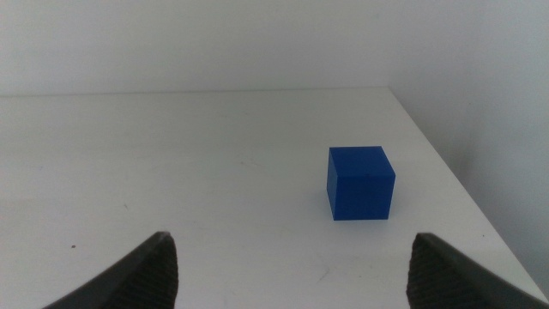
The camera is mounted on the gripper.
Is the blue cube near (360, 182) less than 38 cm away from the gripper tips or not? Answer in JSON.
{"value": true}
